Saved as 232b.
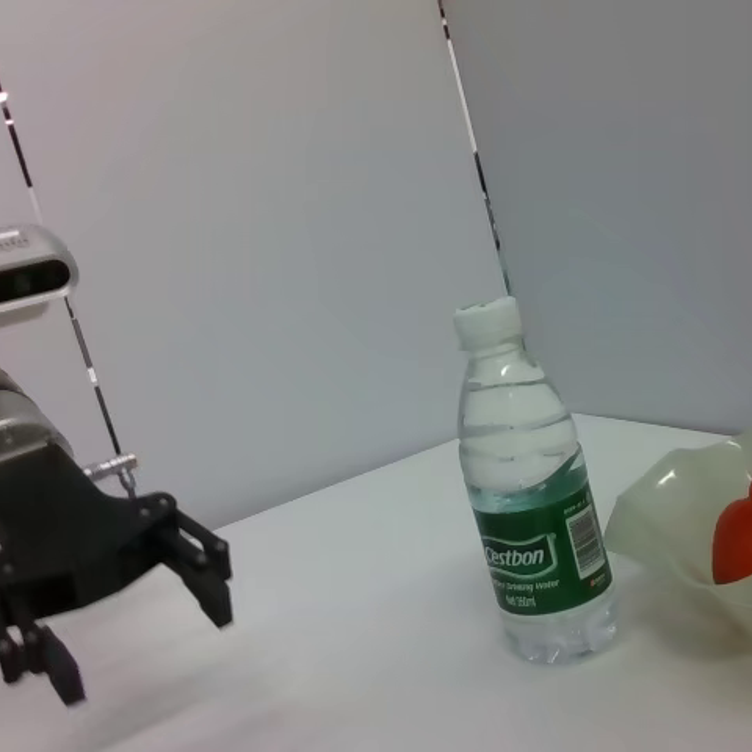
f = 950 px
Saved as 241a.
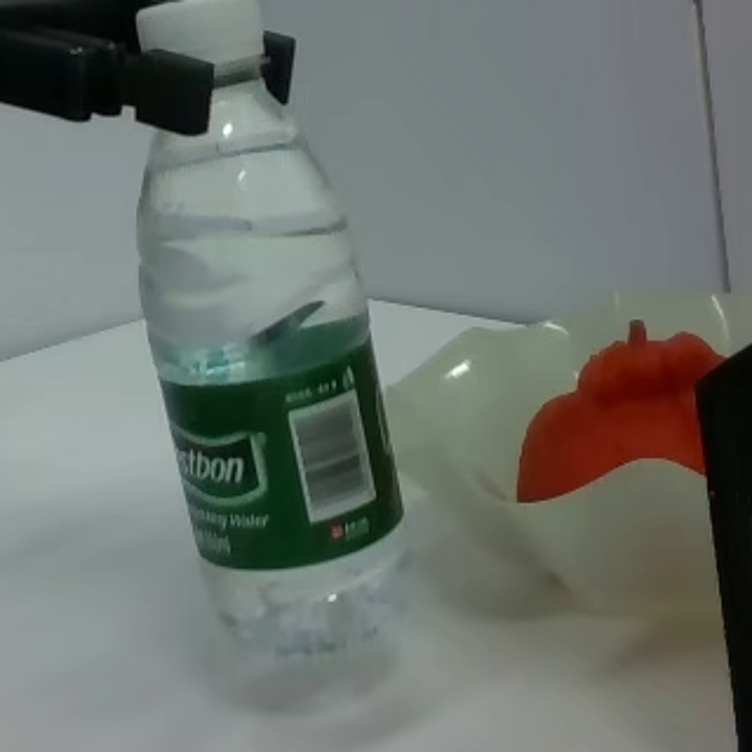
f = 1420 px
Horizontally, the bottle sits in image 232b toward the right.
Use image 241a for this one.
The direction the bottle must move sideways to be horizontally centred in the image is right.
